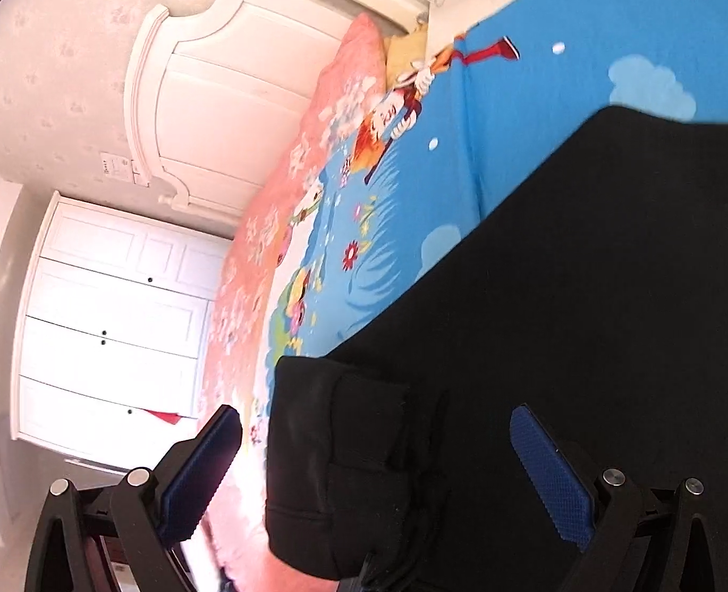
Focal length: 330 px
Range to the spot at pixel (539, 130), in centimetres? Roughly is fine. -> Approximately 18 centimetres.
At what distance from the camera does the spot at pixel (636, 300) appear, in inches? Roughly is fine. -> Approximately 4 inches.
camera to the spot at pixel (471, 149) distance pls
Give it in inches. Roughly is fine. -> Approximately 9 inches.
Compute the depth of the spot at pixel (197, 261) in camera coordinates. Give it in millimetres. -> Approximately 1998 millimetres.
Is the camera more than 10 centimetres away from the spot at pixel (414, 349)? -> Yes.
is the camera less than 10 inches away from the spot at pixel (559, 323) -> Yes.
